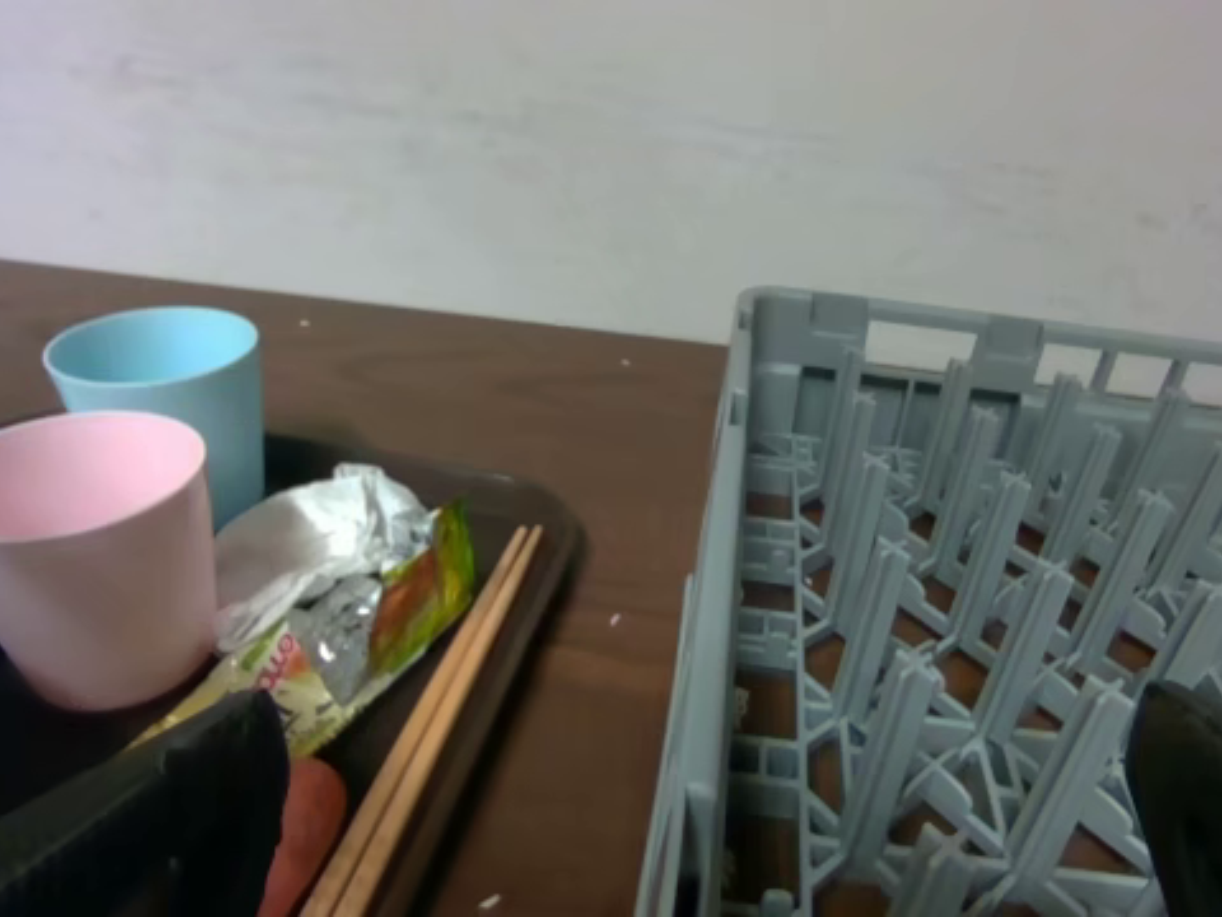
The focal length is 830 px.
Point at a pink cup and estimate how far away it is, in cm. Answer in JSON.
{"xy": [59, 510], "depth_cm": 28.8}
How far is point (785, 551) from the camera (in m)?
0.379
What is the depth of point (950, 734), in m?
0.293
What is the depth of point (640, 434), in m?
0.491
